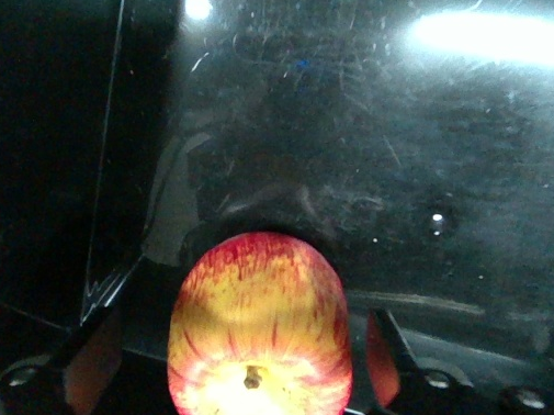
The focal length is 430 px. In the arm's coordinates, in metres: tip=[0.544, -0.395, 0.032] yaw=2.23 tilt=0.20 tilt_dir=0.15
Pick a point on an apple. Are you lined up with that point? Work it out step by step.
Apple: at (258, 333)
Spot straight below the gripper: (243, 332)
Offset right in the picture ≈ 0.010 m
Offset up in the picture ≈ 0.019 m
Picture right, in the arm's axes = (cos(yaw), sin(yaw)) = (cos(2.23), sin(2.23)) = (-0.612, 0.790)
Picture up, in the arm's axes = (-sin(yaw), cos(yaw)) = (-0.790, -0.612)
Move = offset right × picture right + offset up × picture up = 0.010 × (-0.612, 0.790) + 0.019 × (-0.790, -0.612) = (-0.021, -0.004) m
Target = tip + move = (0.544, -0.395) + (-0.021, -0.004) = (0.523, -0.399) m
Length of the move = √((-0.021)² + (-0.004)²) = 0.021 m
Lined up (within 0.02 m)? 0.021 ≥ 0.02, so no
